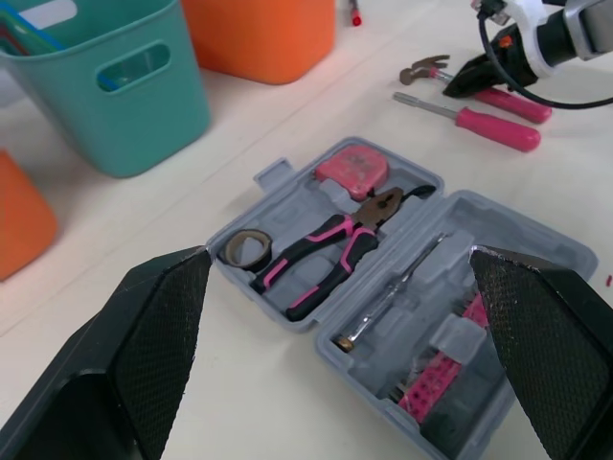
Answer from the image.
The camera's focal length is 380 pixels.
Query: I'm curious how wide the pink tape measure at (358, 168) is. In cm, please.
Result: About 5.7 cm
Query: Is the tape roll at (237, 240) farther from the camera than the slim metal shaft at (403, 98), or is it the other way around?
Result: The slim metal shaft
